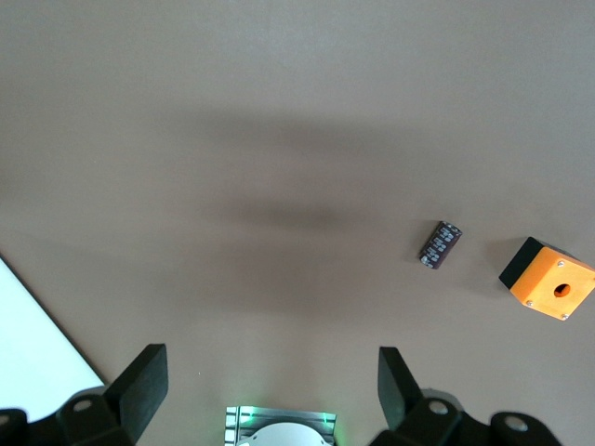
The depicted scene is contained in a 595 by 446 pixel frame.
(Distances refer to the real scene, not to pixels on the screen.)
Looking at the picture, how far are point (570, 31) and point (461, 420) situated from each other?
0.473m

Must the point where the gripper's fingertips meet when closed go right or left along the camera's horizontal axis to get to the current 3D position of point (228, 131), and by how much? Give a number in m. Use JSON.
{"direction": "left", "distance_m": 0.076}

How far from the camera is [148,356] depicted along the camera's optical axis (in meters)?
0.136

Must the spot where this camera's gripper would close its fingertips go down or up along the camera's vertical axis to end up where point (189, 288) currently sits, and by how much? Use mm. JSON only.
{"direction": "down", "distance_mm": 35}

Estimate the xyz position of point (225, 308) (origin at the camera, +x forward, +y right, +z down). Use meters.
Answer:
(0.546, -0.113, 0.128)

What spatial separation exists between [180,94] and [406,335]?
0.476 m

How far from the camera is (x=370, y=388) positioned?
618mm

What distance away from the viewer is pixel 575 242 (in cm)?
50.3

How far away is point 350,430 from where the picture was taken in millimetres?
663

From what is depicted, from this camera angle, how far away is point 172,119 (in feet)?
1.417

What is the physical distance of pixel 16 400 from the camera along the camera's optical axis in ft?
1.545

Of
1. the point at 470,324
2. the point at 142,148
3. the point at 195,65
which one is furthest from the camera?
the point at 470,324

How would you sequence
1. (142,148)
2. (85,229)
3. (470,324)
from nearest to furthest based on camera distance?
(142,148), (85,229), (470,324)

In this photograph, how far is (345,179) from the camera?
0.464 m

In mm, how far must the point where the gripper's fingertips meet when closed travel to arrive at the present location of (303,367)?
467

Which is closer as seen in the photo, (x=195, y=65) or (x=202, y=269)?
(x=195, y=65)

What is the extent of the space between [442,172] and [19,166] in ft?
1.778

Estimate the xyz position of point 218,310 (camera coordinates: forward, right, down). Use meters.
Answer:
(0.548, -0.123, 0.132)

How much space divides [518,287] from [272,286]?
0.340 m

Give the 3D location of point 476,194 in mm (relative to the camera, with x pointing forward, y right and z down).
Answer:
(474, 234, -39)

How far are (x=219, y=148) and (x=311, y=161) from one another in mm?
116

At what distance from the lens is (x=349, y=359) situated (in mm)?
589

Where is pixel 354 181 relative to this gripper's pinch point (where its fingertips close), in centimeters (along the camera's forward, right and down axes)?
(30.1, 8.2, -11.5)

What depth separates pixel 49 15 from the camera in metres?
0.387

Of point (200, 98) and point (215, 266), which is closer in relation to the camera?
point (200, 98)

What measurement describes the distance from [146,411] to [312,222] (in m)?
0.372

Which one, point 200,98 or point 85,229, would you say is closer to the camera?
point 200,98
